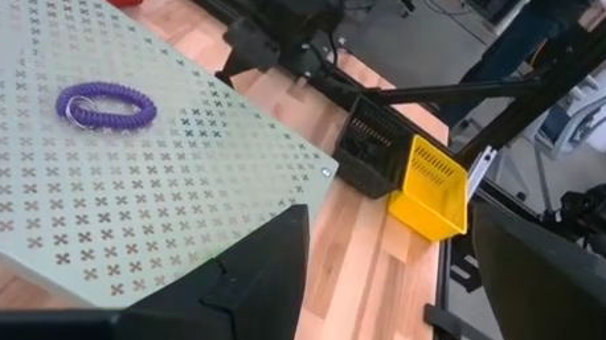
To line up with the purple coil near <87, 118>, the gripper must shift left.
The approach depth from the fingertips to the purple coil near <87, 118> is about 169 mm.
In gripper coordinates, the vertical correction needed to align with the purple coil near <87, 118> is 21 mm down.
